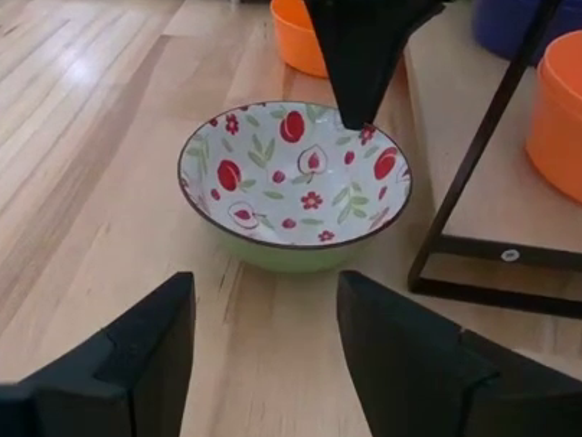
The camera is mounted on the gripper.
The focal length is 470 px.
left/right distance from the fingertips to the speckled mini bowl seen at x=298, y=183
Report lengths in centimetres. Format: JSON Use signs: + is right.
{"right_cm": 3.5}
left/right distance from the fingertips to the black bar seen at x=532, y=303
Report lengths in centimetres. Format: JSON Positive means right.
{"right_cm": 15.2}
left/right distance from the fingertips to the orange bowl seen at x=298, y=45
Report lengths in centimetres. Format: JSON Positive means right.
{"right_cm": 5.1}
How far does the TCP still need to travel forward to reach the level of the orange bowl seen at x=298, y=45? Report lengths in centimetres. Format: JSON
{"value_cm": 33.5}
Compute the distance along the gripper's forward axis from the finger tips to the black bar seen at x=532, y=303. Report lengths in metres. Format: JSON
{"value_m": 0.120}
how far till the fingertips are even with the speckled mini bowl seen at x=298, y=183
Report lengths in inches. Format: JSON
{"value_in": 7.5}
